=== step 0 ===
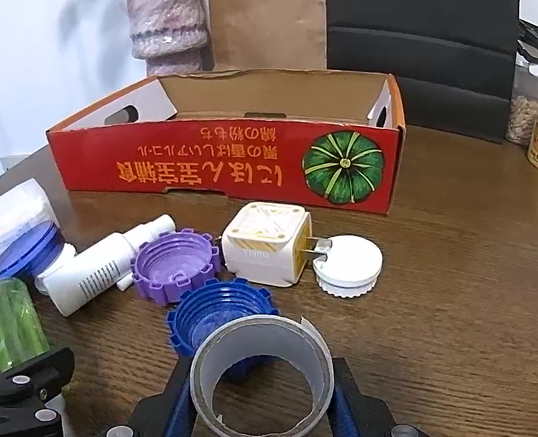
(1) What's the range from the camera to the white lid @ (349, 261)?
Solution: 0.193 meters
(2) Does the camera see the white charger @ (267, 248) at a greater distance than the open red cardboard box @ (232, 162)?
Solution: no
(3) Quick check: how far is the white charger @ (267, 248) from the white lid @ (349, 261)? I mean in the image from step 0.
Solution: 0.046 meters
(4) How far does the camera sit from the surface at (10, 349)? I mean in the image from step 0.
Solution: 0.135 meters
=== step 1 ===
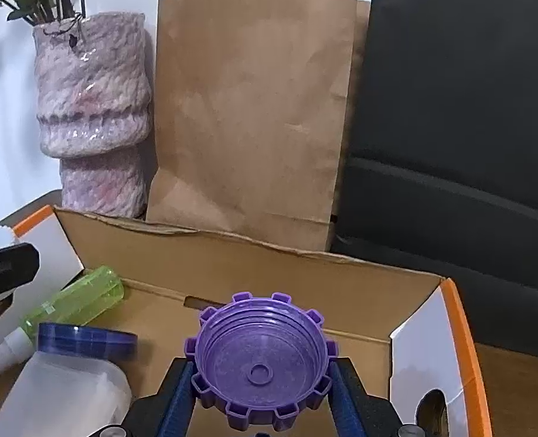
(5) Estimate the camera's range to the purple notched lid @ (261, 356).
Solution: 0.122 meters
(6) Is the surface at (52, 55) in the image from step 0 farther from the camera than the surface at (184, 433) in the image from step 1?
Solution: yes
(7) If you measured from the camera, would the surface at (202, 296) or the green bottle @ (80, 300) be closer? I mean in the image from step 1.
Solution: the green bottle @ (80, 300)
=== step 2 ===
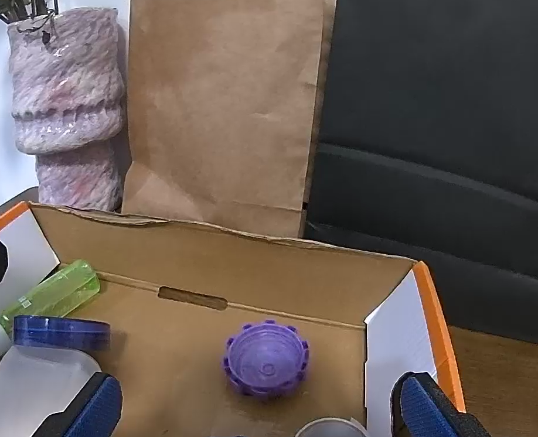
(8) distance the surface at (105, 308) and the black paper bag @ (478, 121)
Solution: 0.308 meters
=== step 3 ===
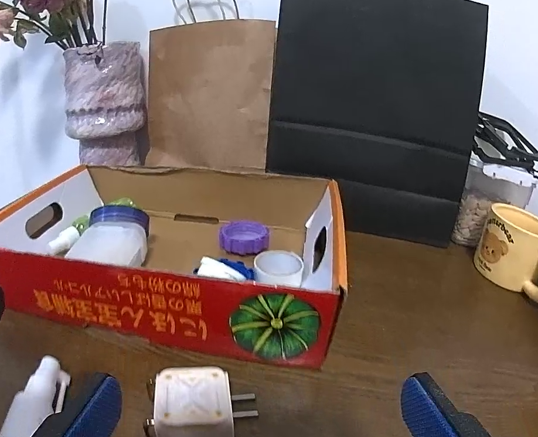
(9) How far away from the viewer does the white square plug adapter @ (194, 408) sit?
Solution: 0.163 meters
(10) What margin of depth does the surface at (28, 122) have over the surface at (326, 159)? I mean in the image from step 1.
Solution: 0.187 meters
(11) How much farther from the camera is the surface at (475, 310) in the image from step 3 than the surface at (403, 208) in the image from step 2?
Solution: 0.056 meters
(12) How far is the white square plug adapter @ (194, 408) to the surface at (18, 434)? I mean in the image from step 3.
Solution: 0.105 meters
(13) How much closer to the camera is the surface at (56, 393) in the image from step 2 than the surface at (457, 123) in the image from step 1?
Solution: 0.073 meters
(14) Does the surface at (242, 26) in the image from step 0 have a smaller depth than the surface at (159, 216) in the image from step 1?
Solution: no
